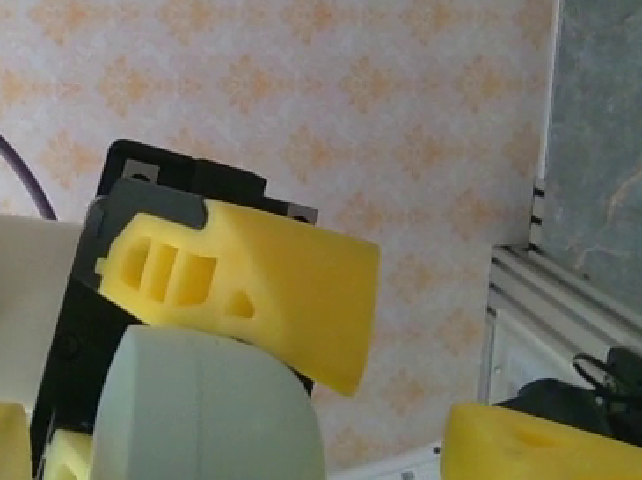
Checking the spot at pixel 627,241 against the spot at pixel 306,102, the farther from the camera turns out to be the spot at pixel 306,102.
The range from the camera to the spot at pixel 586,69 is 61.9 centimetres.
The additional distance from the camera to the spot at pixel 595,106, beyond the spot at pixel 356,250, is 48.6 centimetres.
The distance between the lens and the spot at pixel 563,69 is 65.0 centimetres.
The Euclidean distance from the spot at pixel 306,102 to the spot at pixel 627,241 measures 31.7 centimetres.
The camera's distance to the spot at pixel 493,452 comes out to 8.2 centimetres.
